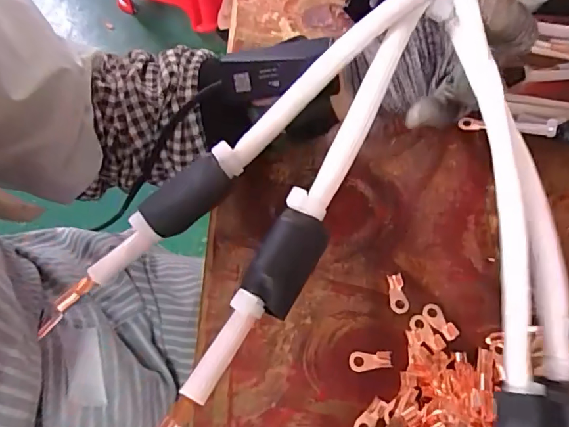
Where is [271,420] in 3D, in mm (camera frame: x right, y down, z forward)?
(-8, 120, 270)

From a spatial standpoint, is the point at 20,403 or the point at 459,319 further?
the point at 459,319

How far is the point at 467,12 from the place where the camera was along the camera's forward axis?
18.3 centimetres

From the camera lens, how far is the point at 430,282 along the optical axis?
0.308 metres

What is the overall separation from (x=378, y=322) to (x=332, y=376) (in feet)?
0.146

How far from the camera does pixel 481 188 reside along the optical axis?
0.342 m

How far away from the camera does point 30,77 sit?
10.03 inches

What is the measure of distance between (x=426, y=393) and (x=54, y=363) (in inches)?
9.80

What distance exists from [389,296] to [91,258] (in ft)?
0.955

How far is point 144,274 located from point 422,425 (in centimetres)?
26.9

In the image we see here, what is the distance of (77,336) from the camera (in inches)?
13.85

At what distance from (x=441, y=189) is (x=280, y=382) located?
17.9cm

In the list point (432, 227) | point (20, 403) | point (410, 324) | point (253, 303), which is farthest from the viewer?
point (432, 227)

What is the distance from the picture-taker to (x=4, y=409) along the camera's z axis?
0.237m

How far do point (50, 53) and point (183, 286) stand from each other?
0.235 meters

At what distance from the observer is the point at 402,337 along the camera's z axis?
0.291 m

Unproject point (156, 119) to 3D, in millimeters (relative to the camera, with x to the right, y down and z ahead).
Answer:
(-84, -62, 306)

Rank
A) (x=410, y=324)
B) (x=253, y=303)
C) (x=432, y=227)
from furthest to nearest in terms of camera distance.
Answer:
(x=432, y=227), (x=410, y=324), (x=253, y=303)

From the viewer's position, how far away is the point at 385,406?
0.272 meters

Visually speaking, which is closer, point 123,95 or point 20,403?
point 20,403

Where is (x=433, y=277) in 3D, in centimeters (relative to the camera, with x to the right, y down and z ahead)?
(9.9, 4.3, 31.0)

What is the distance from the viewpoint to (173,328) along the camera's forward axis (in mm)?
412

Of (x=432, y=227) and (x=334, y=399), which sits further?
(x=432, y=227)
